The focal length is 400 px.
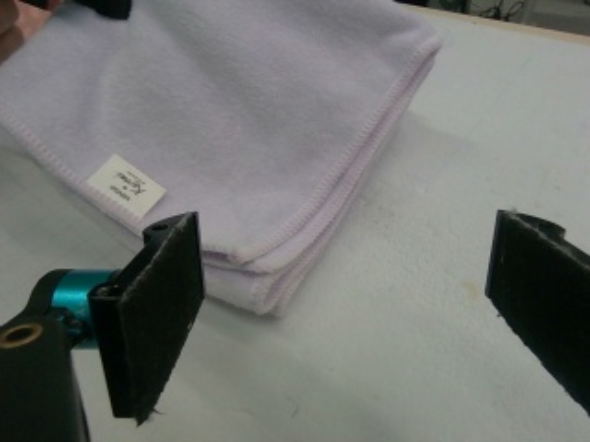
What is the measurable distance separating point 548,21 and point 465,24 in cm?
202.2

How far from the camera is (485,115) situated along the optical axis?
0.28 metres

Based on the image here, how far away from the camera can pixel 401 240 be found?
0.21m

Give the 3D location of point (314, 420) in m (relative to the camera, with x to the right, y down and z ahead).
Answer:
(0.007, 0.076, 0.152)

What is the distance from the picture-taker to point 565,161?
0.802 feet

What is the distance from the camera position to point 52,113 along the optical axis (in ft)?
0.65

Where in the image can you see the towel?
[218, 118]

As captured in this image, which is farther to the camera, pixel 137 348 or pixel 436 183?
pixel 436 183

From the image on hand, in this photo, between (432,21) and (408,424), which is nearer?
(408,424)

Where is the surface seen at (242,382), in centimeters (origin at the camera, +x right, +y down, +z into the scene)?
(-2.1, 6.6, 16.5)

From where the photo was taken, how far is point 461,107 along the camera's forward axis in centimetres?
29.3

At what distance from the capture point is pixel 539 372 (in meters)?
0.16

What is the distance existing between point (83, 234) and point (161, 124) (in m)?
0.08

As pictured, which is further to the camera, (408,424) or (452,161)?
(452,161)

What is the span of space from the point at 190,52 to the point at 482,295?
19.2cm

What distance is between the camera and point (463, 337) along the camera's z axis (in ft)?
0.56

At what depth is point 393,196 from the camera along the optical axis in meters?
0.23

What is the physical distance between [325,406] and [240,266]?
0.06 meters
